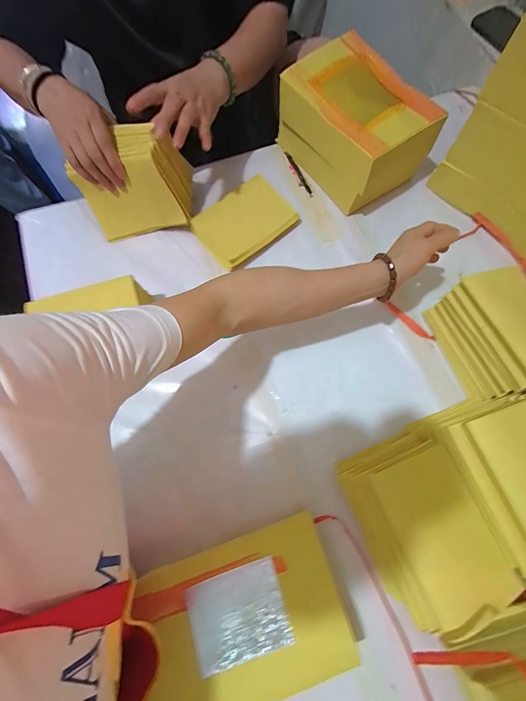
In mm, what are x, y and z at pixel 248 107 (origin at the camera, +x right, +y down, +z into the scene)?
(-35, -589, 748)

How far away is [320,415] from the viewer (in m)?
0.454

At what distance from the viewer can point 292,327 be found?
0.465 meters

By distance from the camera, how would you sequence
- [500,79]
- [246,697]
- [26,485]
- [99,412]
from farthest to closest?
[500,79], [246,697], [99,412], [26,485]

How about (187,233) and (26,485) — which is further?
(187,233)

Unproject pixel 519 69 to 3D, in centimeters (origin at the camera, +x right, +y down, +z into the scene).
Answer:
(34.1, -36.9, 39.9)

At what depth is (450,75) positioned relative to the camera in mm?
827

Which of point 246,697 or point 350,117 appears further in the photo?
point 350,117

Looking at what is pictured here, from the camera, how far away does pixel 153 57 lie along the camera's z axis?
0.674m

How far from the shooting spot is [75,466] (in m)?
0.192

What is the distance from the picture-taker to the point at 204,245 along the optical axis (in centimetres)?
58.2

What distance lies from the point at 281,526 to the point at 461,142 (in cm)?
64.7

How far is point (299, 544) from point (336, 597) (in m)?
0.065

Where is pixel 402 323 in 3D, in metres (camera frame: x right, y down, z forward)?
(0.234, -0.043, 0.488)

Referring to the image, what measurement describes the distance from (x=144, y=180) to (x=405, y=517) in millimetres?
579

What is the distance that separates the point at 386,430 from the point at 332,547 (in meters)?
0.182

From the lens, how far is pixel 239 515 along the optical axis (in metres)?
0.442

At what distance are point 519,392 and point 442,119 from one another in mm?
437

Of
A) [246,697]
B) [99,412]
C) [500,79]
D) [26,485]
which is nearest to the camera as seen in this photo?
[26,485]

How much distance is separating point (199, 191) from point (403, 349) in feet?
1.541

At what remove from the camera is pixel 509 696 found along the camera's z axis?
0.749 ft

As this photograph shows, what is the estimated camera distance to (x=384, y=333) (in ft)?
1.590

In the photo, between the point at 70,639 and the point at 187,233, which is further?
the point at 187,233
